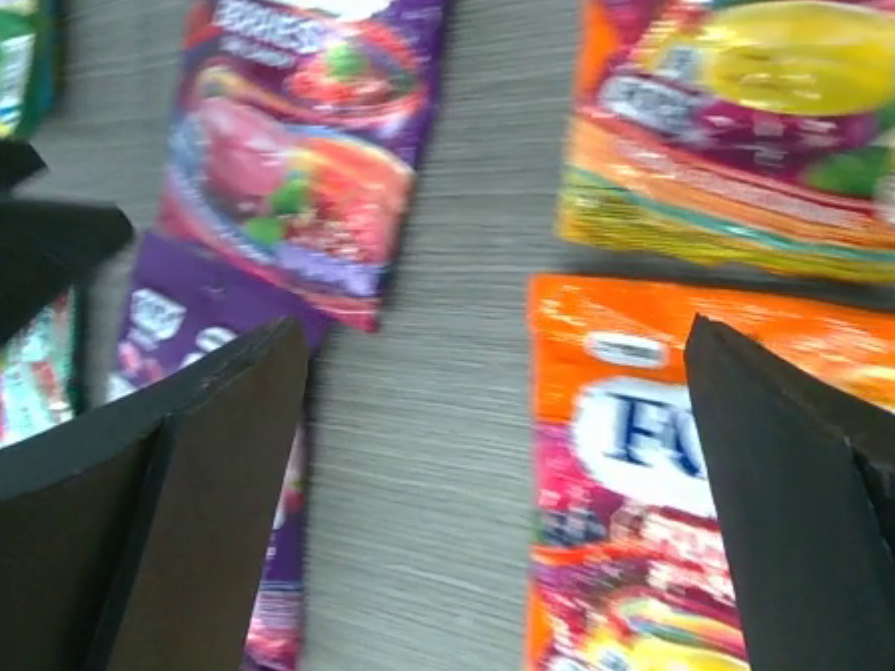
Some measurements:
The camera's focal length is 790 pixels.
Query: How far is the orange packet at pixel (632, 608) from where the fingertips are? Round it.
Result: 13 cm
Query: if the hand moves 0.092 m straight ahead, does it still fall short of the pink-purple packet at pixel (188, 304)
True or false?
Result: true
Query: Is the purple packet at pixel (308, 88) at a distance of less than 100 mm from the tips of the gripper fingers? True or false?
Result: false
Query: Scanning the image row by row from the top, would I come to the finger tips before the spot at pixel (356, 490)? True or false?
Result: true
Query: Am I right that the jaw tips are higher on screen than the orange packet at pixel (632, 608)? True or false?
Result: true
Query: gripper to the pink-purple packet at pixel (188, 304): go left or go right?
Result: left
